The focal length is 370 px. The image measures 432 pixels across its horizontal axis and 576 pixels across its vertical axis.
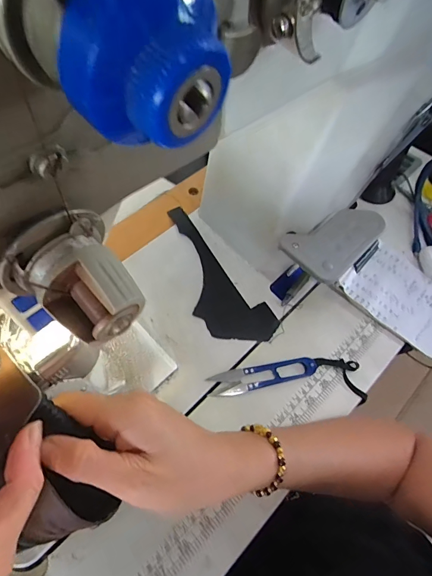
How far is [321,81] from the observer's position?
0.248 meters

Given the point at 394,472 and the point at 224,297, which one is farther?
the point at 224,297

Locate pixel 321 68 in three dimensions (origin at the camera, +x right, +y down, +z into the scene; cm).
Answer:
(7.1, -14.8, 24.6)

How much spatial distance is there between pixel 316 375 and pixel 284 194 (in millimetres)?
204

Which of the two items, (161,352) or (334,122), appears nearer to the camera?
(334,122)

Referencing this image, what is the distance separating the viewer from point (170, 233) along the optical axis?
0.469 meters

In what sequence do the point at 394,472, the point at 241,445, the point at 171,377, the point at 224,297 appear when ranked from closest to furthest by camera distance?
the point at 241,445 → the point at 394,472 → the point at 171,377 → the point at 224,297

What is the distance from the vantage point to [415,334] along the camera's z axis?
440 mm

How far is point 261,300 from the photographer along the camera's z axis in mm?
453

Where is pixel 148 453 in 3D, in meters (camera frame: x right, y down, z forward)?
(-0.036, 0.088, 0.198)

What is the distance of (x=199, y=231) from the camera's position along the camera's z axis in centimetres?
47.7

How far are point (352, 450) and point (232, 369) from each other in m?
0.147

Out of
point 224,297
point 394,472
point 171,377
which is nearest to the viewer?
point 394,472

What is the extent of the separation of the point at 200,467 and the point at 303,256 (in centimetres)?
22.9

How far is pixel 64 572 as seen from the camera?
31.4 centimetres

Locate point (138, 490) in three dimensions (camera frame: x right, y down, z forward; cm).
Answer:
(-4.0, 10.5, 19.3)

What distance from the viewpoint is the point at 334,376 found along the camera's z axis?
412 mm

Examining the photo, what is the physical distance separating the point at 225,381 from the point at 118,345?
0.121m

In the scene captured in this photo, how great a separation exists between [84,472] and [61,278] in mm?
143

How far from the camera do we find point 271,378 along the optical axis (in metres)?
0.404

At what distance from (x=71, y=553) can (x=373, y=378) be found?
13.45 inches

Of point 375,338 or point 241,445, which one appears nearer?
point 241,445

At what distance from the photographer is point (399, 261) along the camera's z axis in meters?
0.496
